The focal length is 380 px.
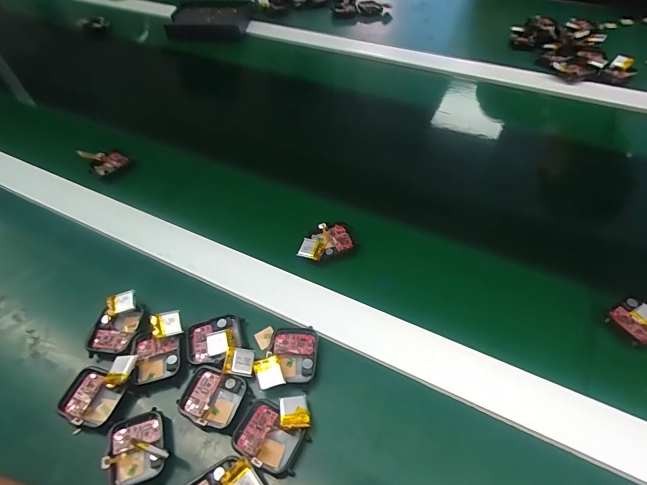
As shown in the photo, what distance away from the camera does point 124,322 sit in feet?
1.031

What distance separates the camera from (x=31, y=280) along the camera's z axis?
35.2 centimetres

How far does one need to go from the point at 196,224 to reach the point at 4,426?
1.380ft

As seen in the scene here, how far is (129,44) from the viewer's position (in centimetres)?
108.3

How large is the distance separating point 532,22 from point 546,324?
80.8cm

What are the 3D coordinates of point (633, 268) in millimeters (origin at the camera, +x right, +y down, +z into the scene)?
(781, 67, 959)

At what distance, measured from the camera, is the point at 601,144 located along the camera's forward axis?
0.918m

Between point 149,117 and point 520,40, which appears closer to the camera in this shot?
point 520,40

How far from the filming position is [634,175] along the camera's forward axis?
0.908 meters

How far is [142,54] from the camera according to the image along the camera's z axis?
3.767ft

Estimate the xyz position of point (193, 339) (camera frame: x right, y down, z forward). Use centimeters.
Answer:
(-10.3, 7.7, 30.1)

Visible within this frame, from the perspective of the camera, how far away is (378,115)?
0.989 meters

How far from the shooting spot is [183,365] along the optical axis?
289 millimetres

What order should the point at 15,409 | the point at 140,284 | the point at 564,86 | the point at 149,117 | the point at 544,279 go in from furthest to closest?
the point at 149,117
the point at 544,279
the point at 564,86
the point at 140,284
the point at 15,409

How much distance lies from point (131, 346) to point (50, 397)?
2.75 inches

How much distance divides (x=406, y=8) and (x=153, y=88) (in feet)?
2.890

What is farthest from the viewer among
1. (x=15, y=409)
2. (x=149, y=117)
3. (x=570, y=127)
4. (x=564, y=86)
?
(x=149, y=117)

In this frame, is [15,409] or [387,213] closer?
[15,409]

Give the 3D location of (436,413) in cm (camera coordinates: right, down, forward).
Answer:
(11.3, 17.2, 38.3)

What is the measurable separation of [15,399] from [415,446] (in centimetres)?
34.7

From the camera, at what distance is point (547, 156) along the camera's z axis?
3.234ft

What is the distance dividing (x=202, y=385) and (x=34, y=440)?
13.1cm

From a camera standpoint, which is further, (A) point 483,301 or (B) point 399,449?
(A) point 483,301
